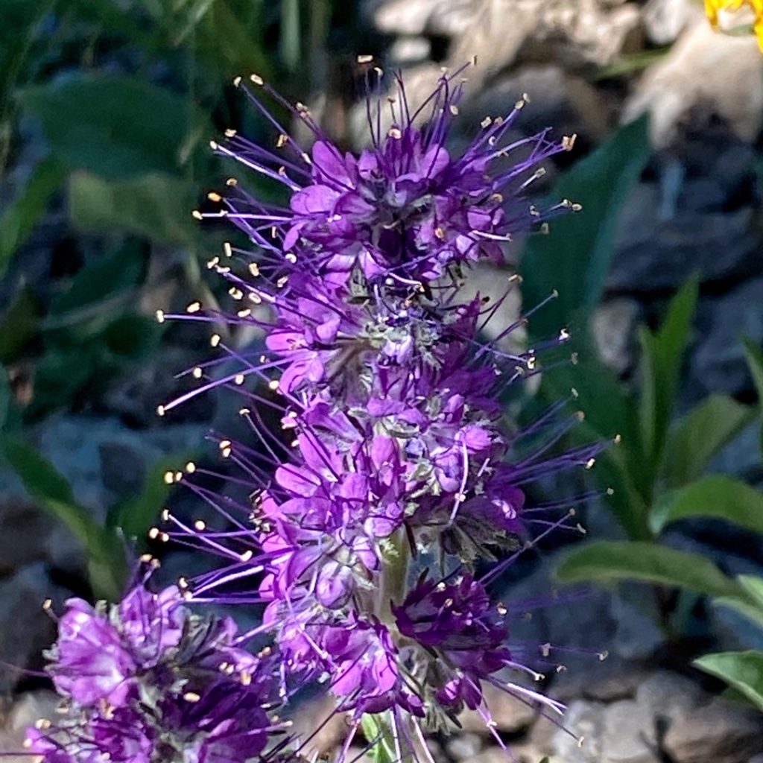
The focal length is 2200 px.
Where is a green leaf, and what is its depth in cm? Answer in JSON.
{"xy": [582, 232], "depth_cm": 33.4}
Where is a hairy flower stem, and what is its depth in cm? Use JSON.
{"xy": [393, 577], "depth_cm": 23.2}
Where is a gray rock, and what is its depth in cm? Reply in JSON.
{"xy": [547, 101], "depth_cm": 40.4}
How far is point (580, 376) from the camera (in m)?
0.307
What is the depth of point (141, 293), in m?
0.390
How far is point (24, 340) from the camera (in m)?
0.380
